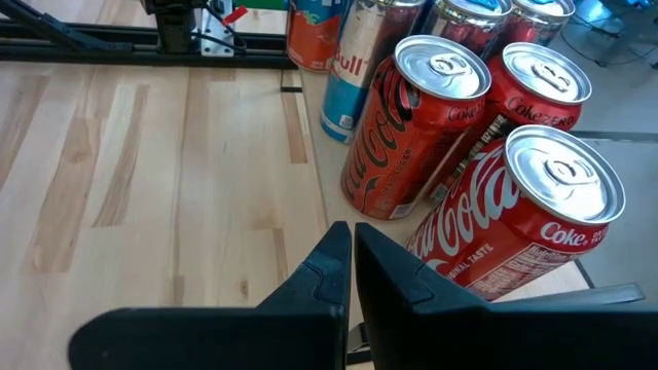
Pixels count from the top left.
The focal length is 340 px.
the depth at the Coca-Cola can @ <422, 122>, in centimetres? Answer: It's 17.2 centimetres away.
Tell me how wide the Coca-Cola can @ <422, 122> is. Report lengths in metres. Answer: roughly 0.059 metres
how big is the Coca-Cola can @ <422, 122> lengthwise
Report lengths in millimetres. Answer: 126 millimetres.
